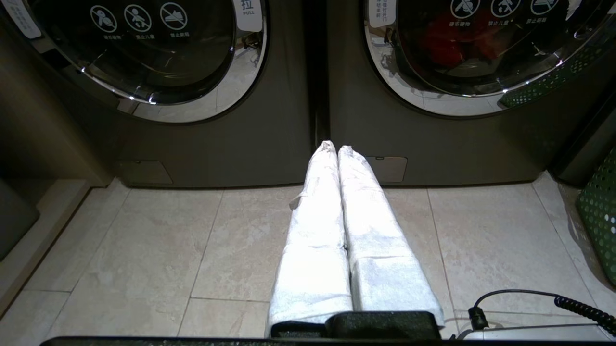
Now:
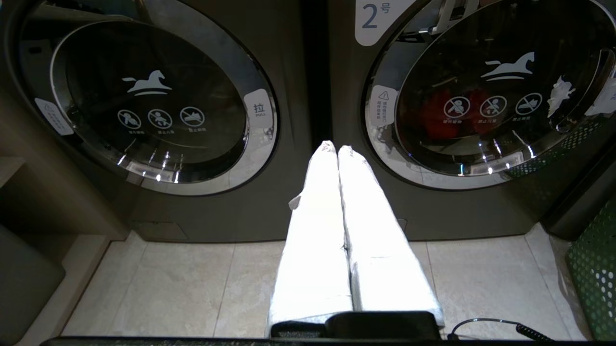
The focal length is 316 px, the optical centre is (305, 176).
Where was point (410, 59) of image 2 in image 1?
out of view
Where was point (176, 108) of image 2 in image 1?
[156, 4]
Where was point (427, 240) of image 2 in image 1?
[428, 186]
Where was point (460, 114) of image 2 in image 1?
[468, 13]
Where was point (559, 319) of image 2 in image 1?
[570, 262]
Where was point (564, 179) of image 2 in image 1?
[578, 106]
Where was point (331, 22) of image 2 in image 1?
out of view
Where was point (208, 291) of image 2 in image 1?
[192, 235]
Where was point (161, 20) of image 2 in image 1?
out of view
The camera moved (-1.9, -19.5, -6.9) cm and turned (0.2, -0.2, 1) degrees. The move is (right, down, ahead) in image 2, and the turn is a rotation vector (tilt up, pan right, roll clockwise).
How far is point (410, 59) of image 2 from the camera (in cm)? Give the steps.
Match in image 1: out of view, so can't triangulate
Estimated depth ≈ 60.6 cm
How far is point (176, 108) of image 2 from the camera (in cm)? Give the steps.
Match in image 1: (156, 4)
Lens distortion: small
With the camera's turn undone = (156, 4) rotated by (-0.2, 0.2, -1) degrees = (155, 8)
Parallax in y = 8 - 108 = -100 px
Pixels from centre = 8 - 176 = -168 px
Depth = (focal length * move down - pixels from centre * move ahead) / parallax = (316 * (-19.5) - (-168) * (-6.9)) / (-100) = (-6162 - 1159.2) / (-100) = -7321.2 / (-100) = 73.2 cm
